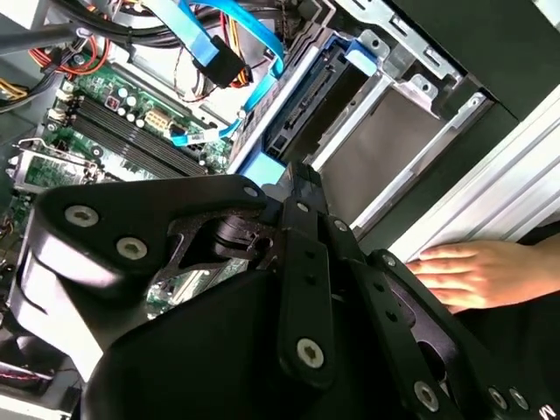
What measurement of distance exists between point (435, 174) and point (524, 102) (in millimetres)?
53

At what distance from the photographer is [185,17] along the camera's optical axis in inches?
4.88

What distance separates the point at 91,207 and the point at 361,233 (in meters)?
0.164

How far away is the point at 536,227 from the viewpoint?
1.425 feet

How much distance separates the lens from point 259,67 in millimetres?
310

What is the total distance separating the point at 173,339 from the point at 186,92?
11.45 inches

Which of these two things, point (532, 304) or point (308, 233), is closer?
point (308, 233)

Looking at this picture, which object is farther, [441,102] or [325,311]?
[441,102]

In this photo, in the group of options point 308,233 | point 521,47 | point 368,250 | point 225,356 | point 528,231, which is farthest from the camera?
point 528,231

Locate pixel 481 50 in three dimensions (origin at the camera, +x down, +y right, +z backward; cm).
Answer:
(-7.3, 9.3, -15.7)

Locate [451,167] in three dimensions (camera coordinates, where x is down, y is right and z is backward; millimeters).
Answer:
(-22, 93, -186)

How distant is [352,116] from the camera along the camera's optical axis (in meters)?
0.189

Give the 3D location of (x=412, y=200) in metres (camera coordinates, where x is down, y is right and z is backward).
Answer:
(-0.004, 0.076, -0.196)

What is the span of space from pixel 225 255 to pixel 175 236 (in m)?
0.020

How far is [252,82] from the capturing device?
0.299m

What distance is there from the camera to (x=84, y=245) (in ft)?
0.216

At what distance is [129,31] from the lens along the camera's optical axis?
0.251 meters

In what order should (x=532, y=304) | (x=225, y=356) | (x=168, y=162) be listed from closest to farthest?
(x=225, y=356)
(x=168, y=162)
(x=532, y=304)

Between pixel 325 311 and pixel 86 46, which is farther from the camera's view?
pixel 86 46

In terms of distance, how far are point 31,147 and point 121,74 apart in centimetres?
10.6

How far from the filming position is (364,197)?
10.30 inches

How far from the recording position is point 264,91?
0.826 feet

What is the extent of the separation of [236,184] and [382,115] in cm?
22.7
